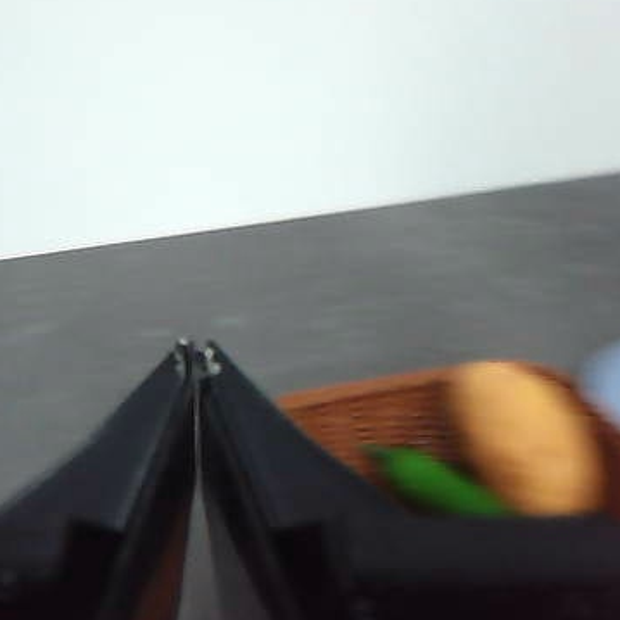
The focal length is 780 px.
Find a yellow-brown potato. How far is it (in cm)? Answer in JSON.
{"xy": [520, 439], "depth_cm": 42.0}
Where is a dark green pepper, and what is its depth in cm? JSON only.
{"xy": [441, 484], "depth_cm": 42.3}
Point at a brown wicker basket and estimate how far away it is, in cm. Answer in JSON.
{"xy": [356, 406], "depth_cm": 47.6}
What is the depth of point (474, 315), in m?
0.65
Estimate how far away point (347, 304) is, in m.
0.68
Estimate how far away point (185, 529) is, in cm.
11.7
